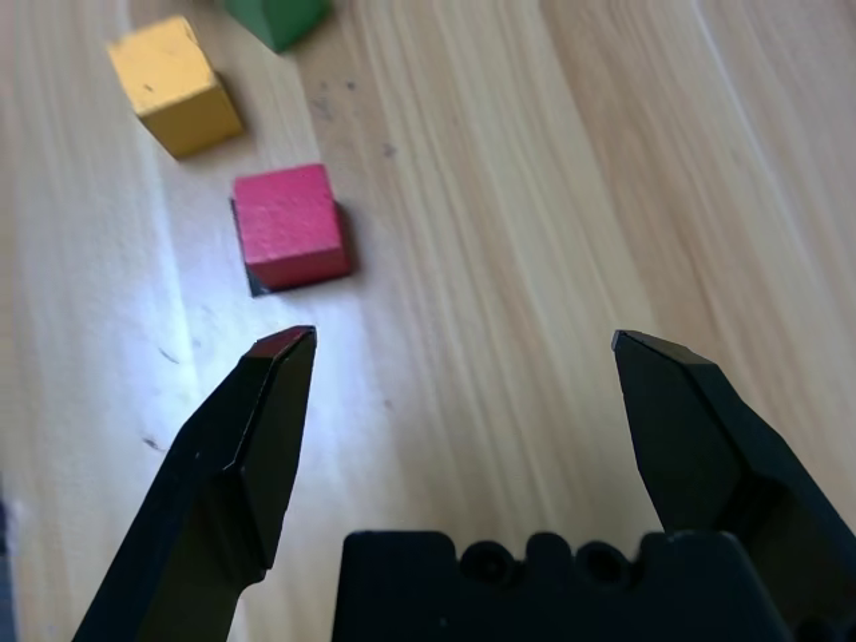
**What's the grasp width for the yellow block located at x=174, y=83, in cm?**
3.8 centimetres

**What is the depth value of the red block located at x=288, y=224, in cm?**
21.9 centimetres

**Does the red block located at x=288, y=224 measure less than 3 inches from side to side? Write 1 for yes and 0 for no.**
1

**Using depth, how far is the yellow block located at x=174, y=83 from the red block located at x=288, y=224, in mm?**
86 millimetres

